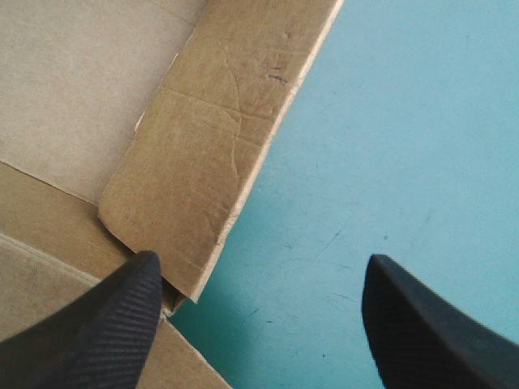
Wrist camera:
Query: With the camera turning leftward, would whatever is at the centre of the current view leave the shot later or earlier than the box @ [58, 182]?
Result: Earlier
Query: The smooth teal-green cover @ [393, 160] would end up on which side, right or left, if the picture were turned through 180°?
Result: Left
